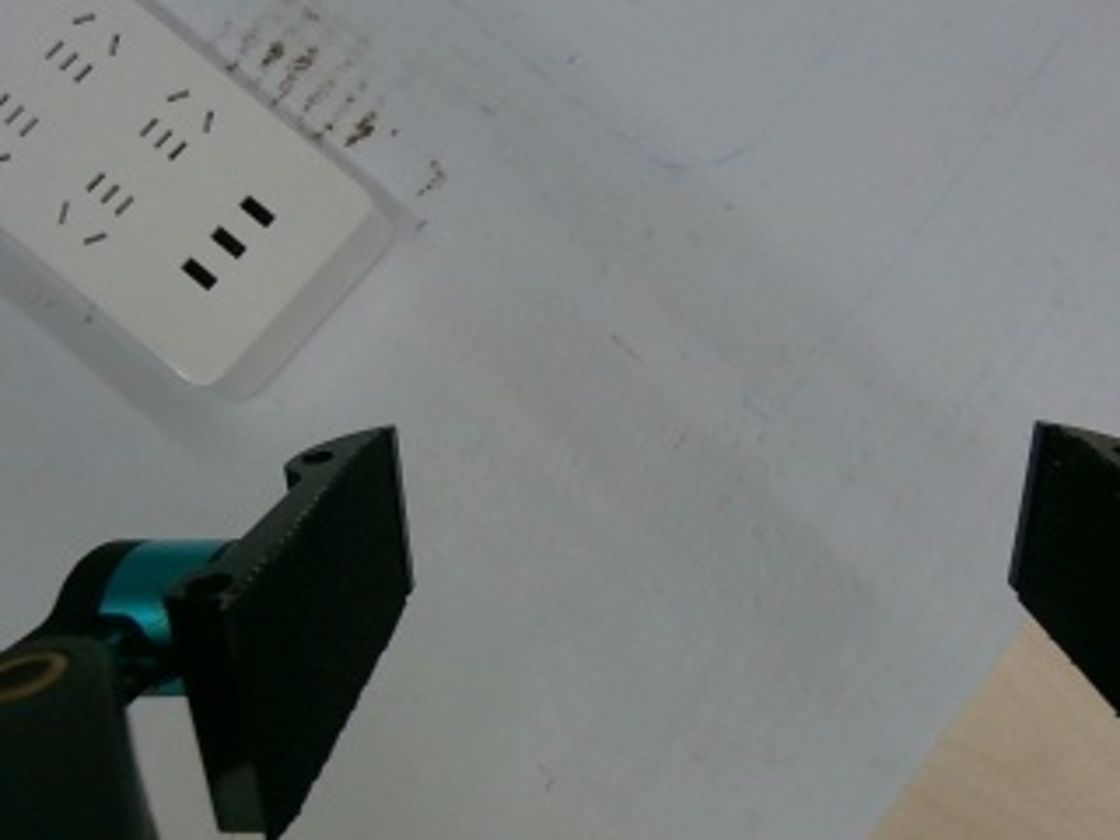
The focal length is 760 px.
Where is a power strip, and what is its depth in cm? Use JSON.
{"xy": [169, 201], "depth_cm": 25.0}
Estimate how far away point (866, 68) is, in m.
0.30
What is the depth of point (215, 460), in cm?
27.0
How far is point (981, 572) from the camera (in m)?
0.28
